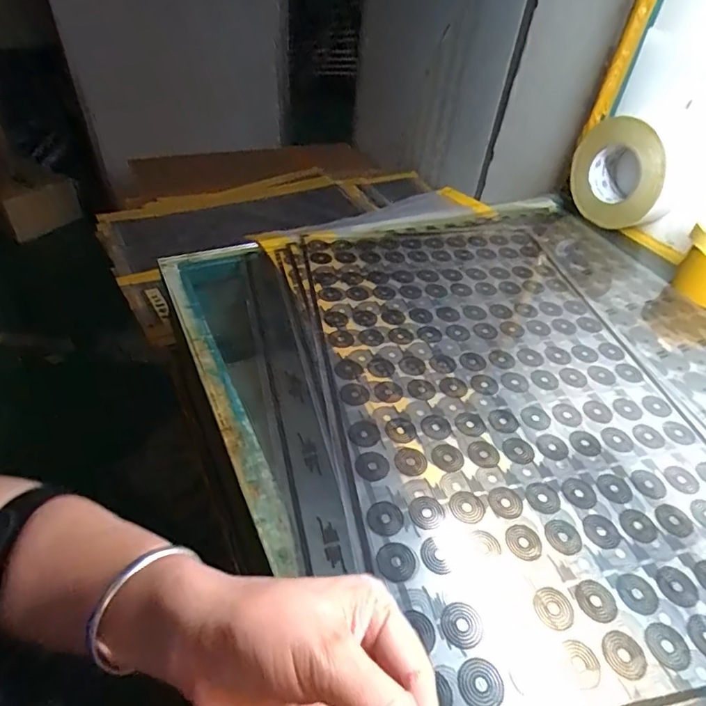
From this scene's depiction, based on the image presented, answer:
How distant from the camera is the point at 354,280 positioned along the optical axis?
0.54m

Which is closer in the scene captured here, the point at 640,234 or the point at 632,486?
the point at 632,486

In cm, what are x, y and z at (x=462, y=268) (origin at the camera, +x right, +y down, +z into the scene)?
(13.3, -10.3, 58.3)

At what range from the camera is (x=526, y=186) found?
1073 mm

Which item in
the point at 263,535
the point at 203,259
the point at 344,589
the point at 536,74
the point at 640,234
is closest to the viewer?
the point at 344,589

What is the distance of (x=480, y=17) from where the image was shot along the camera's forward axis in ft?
3.39

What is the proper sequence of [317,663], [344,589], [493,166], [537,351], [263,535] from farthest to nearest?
[493,166], [537,351], [263,535], [344,589], [317,663]

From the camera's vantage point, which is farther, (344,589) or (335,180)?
(335,180)

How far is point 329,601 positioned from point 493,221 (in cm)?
58.0

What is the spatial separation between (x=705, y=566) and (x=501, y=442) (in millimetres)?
152

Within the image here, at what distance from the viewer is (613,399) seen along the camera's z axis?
0.43 meters

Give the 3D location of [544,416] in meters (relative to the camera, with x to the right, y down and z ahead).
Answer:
(0.164, 0.054, 0.412)

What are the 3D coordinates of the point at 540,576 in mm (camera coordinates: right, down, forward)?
(120, 144, 308)

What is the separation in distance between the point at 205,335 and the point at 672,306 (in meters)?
0.52

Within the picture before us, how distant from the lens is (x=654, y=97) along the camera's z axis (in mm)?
660

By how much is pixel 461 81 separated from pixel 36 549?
1.25m

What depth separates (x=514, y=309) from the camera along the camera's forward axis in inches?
20.71

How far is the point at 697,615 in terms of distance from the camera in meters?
0.30

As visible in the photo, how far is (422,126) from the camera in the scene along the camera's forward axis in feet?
4.46

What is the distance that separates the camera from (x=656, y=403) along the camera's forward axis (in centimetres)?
43.5

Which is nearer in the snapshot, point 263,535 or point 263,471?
point 263,535

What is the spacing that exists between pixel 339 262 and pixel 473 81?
2.766 feet

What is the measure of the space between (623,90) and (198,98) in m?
0.65
